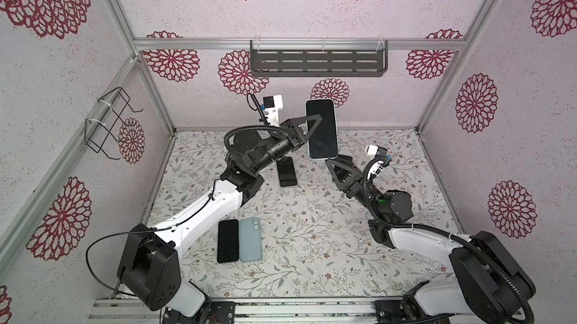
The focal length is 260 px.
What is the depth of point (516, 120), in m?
0.776
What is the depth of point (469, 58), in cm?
96.4
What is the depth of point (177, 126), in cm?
125.6
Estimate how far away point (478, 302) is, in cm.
44.9
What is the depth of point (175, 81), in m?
1.078
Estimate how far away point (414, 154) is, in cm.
115.3
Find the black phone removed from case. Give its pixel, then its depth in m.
(228, 231), 0.910 m
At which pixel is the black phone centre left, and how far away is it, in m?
(287, 174), 1.064 m
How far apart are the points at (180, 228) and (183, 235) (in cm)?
1.5
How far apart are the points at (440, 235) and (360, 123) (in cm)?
80.7
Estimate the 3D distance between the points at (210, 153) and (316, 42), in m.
0.623
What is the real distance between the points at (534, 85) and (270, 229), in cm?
88.2
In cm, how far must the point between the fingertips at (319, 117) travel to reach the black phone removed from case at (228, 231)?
52.3
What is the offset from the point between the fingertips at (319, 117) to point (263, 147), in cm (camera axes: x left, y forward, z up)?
13.1, -8.4, -7.7
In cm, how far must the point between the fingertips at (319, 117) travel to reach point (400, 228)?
32.1
